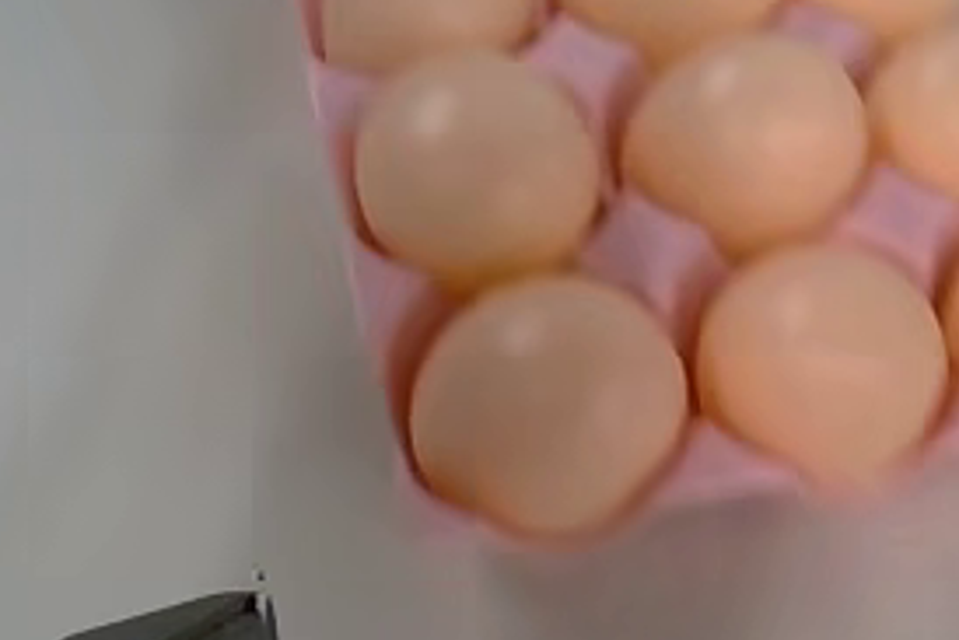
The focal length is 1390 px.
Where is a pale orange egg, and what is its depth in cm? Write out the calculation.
Pixel: (743, 141)
Opposite edges: (666, 75), (847, 201)
Span in pixels = √((847 − 666)² + (201 − 75)²) = 221 px
Real span ≈ 3.5 cm
Depth = focal length × real span / span in pixels = 1390 × 3.5 / 221 = 22.0 cm
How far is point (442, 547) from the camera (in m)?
0.224
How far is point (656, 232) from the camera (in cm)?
21.7
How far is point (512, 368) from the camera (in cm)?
19.1
